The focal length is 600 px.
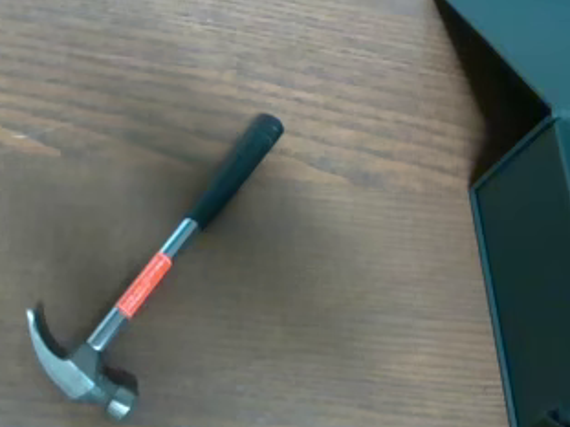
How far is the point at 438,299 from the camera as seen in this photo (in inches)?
12.97

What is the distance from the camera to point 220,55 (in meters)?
0.364

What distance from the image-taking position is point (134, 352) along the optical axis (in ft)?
0.920

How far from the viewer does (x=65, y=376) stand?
0.257 meters

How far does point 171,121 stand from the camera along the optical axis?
337mm

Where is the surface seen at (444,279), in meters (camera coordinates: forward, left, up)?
(0.335, -0.087, -0.037)

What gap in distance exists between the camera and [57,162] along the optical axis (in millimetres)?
311

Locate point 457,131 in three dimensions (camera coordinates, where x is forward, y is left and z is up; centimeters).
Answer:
(38.0, -10.6, 5.1)

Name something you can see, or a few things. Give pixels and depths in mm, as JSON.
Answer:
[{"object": "small hammer", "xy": [158, 270], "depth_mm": 288}]

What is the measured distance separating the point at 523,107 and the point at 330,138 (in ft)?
0.452

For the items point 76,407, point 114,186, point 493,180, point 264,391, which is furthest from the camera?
point 493,180

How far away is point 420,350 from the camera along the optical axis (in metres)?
0.315

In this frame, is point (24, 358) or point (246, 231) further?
point (246, 231)

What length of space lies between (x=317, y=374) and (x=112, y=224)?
0.130 m

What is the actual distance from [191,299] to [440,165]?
172 millimetres

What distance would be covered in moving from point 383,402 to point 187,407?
98mm

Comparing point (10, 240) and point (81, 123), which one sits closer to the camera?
point (10, 240)

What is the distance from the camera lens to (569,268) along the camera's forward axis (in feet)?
0.905
